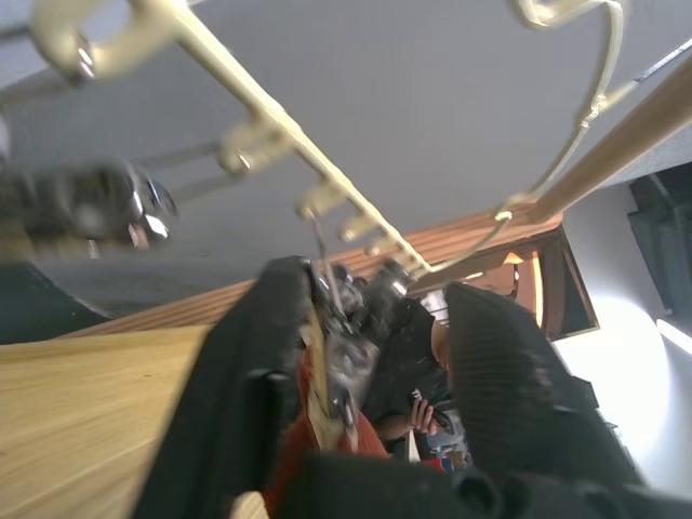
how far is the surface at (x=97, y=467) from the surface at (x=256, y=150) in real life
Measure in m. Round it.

0.27

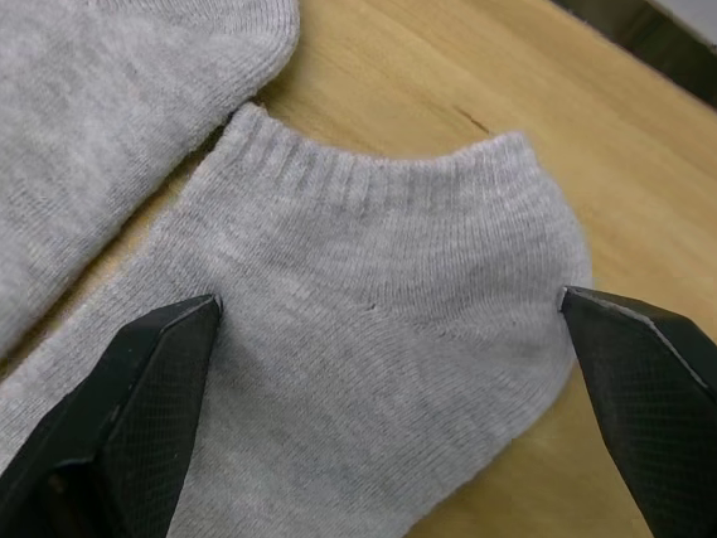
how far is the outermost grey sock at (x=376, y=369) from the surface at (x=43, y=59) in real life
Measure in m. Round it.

0.10

